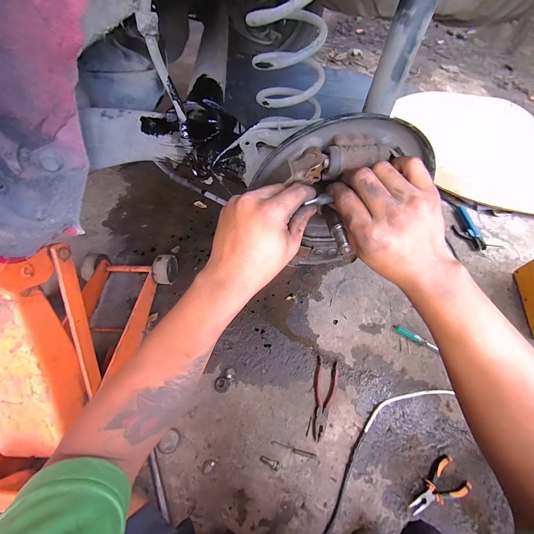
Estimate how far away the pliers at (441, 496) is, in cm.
55.5
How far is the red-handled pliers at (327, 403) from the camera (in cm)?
65.0
